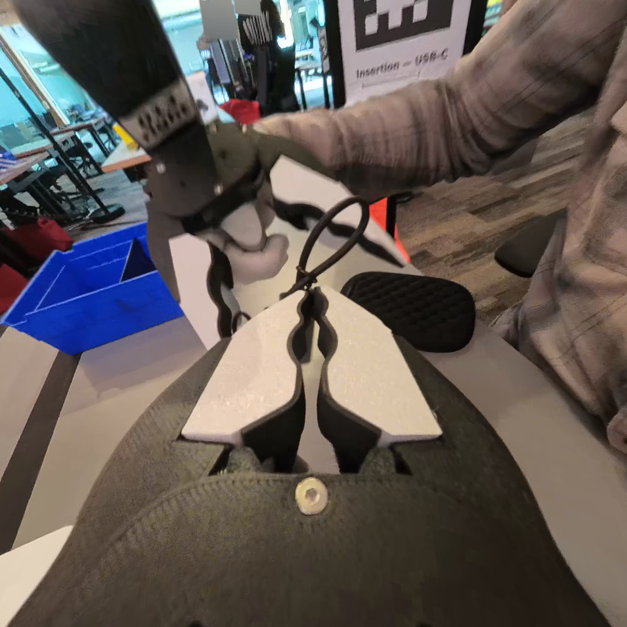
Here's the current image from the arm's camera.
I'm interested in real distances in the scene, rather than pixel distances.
Between pixel 3,8 and pixel 102,228, the distance is four hundred seventy-five centimetres.
Between pixel 333,274 and pixel 531,124, the distance is thirty centimetres.
Between pixel 310,123 and pixel 310,156, the distance is ten centimetres.
For pixel 310,123 versus pixel 310,156, the deeper object is pixel 310,123.
Between pixel 3,8 and pixel 491,378, the lens is nearest to pixel 491,378.
Pixel 333,274 has a depth from the camera of forty-seven centimetres.
